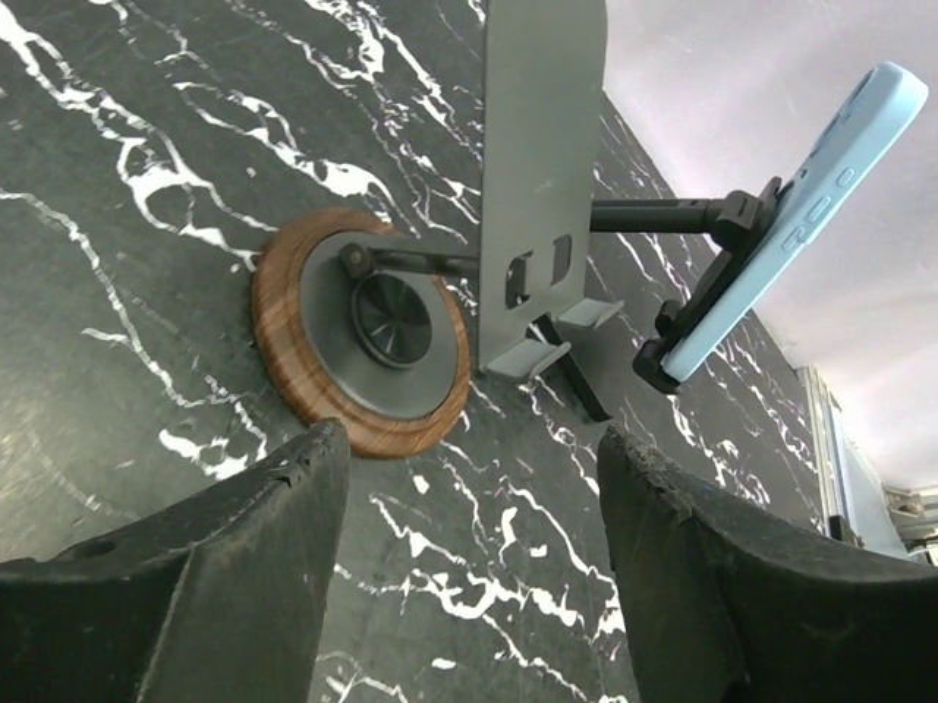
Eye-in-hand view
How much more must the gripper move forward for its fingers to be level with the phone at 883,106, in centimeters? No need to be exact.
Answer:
Approx. 13 centimeters
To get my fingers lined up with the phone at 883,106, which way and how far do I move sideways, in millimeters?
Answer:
143 millimeters right
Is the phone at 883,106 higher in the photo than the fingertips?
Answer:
Yes
